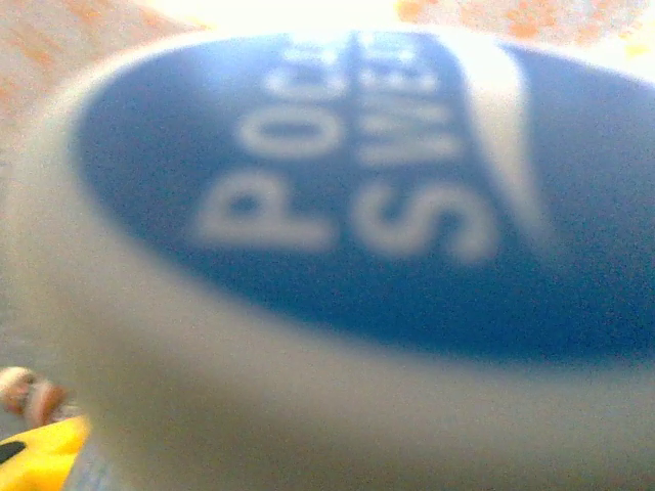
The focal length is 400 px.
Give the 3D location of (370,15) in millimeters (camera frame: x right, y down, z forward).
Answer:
(55, -261, 452)

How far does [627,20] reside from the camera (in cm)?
45.4

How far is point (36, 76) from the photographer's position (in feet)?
1.678

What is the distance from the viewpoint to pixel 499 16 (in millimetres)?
452

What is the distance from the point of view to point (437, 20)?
0.456 m

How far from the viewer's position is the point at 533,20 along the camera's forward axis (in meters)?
0.454

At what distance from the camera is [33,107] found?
1.809 ft

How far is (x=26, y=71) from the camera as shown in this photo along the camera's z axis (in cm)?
50.6

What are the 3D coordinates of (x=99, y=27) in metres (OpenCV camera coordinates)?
(-0.259, -0.255, 0.463)

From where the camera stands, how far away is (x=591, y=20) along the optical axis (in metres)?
0.454

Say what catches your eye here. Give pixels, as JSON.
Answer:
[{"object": "blue-labelled bottle", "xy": [338, 204]}]
